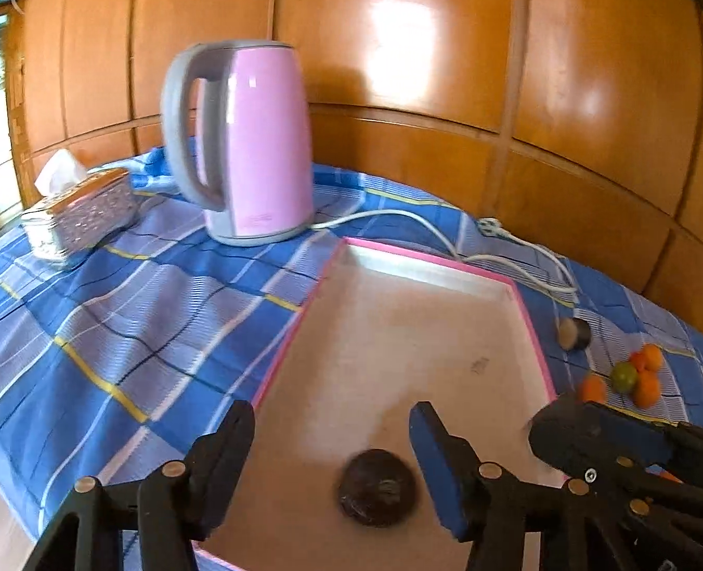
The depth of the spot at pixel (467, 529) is 5.6 centimeters.
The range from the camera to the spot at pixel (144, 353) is 20.5 centimeters.
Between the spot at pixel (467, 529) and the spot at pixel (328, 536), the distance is 10.2 centimeters.
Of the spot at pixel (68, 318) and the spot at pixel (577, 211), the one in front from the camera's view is the spot at pixel (68, 318).
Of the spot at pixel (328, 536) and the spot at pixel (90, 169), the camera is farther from the spot at pixel (90, 169).
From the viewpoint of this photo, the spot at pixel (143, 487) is 5.3 centimeters away.
